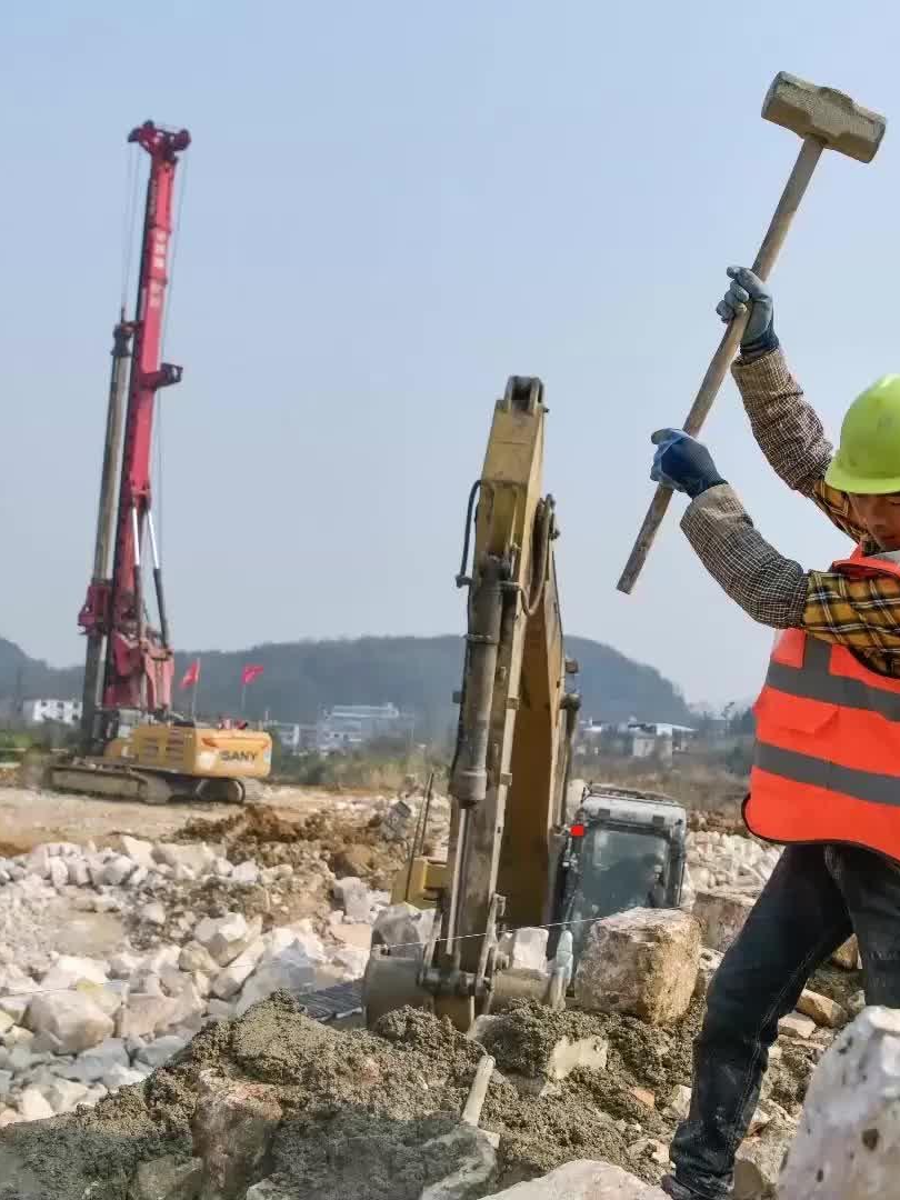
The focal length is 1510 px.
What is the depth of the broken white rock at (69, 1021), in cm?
618.8
